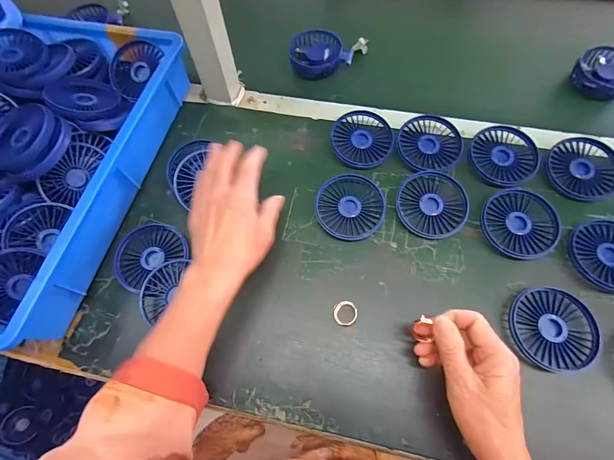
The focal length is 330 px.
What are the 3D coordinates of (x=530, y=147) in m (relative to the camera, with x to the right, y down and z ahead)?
(0.297, -0.110, 0.433)

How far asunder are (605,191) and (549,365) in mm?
231

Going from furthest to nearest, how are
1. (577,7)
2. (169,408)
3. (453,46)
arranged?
(453,46), (577,7), (169,408)

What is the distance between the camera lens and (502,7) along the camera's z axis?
2.513ft

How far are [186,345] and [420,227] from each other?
0.971ft

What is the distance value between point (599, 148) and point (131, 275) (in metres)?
0.62

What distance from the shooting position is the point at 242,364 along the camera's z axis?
36.1 cm

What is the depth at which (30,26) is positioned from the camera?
0.49 m

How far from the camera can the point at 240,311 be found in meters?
0.38

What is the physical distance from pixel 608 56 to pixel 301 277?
60.1 cm

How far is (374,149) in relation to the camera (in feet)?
1.48

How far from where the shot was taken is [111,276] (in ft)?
1.32

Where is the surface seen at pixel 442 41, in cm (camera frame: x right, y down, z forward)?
(35.4, -49.4, 85.3)

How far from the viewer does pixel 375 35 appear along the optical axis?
2.967ft

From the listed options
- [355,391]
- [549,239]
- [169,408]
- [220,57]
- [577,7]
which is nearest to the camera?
[169,408]

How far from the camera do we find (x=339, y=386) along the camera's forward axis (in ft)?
1.15

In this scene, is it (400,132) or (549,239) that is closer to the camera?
(549,239)

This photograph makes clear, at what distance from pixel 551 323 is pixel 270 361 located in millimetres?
308

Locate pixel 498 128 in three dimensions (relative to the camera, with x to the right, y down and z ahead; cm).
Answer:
(26.3, -13.9, 44.8)

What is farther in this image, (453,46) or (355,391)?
(453,46)

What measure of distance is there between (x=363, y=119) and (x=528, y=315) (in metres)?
0.32

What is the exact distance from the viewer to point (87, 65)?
46.4 centimetres

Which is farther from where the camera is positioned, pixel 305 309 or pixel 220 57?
pixel 220 57
